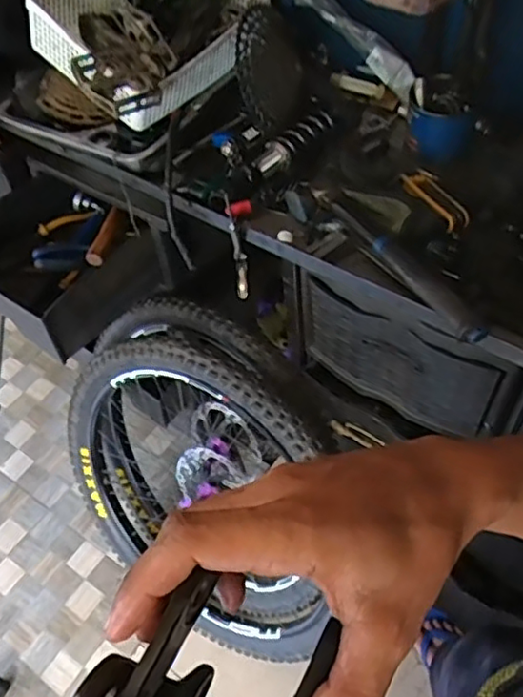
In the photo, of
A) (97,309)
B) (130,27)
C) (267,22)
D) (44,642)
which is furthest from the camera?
(44,642)

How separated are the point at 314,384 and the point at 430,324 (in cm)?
29.6

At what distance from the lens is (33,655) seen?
1359 mm

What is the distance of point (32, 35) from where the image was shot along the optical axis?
2.956 ft

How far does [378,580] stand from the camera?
0.812 ft

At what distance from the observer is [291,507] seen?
248 mm

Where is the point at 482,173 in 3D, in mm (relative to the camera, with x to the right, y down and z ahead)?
(321, -254, 863)

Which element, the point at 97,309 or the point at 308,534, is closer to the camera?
the point at 308,534

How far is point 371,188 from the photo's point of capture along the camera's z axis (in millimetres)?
864

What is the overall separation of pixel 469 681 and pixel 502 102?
2.738 feet

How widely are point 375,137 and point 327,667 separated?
89.6 centimetres

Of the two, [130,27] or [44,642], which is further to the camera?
[44,642]

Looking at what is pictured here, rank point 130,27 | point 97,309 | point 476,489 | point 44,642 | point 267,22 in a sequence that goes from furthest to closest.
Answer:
point 44,642
point 97,309
point 267,22
point 130,27
point 476,489

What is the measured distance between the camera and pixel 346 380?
3.294ft

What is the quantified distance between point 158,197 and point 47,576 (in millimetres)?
979

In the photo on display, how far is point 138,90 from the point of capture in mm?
819

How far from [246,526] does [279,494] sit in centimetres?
2.4

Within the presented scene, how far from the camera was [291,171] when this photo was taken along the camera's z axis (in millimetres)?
930

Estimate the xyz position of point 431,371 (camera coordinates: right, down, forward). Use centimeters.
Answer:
(23.7, 3.2, 84.3)

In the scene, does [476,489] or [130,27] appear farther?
[130,27]

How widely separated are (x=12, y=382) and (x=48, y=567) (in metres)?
0.572

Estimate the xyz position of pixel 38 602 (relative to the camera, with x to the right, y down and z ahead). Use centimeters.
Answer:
(-50.2, 57.2, 142.6)

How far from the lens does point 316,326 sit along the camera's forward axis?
96.7 cm
